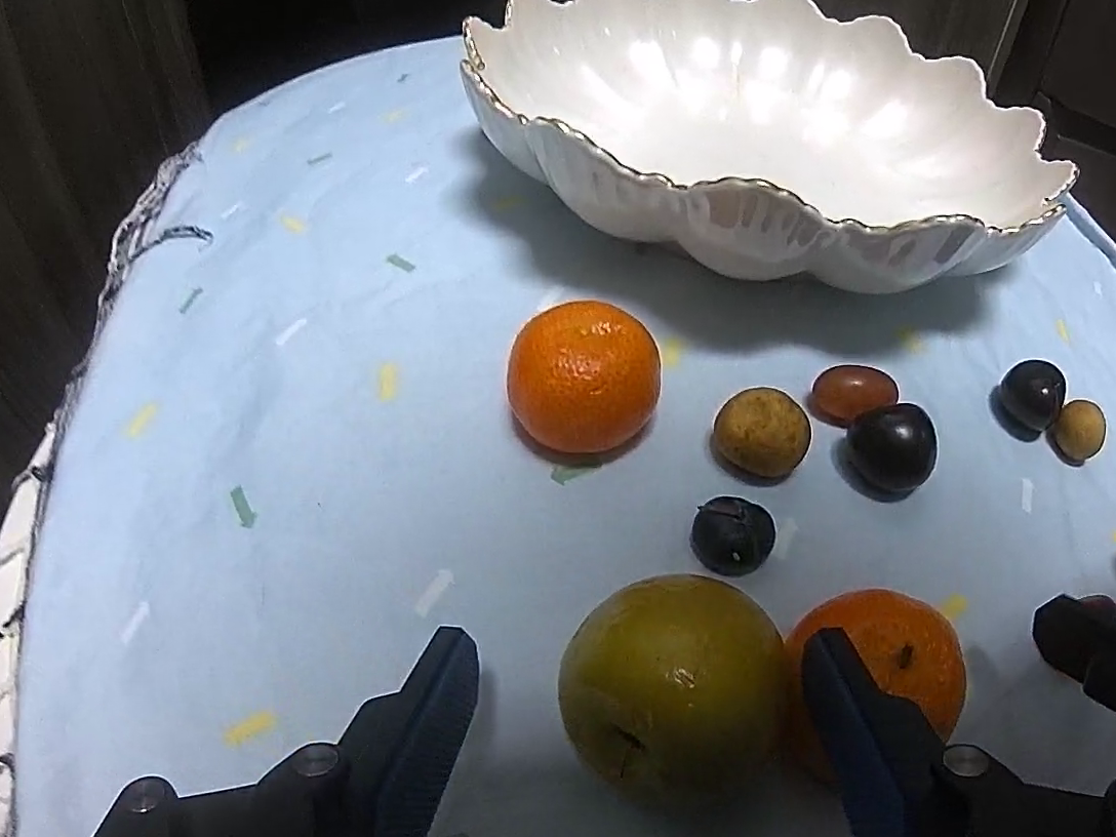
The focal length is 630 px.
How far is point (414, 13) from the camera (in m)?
0.467
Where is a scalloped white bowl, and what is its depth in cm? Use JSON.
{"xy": [768, 136], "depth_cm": 29.8}
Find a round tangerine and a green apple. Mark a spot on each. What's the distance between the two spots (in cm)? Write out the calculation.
Round tangerine: pixel (586, 373), depth ~ 16.4 cm
Green apple: pixel (677, 669), depth ~ 10.9 cm
Offset across the image ~ 6.5 cm
Depth offset = 16.4 - 10.9 = 5.5 cm
Distance = sqrt(offset across the image**2 + depth offset**2) = sqrt(6.5**2 + 5.5**2) = 8.5 cm
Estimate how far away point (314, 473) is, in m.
0.171
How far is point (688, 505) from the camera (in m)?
0.179
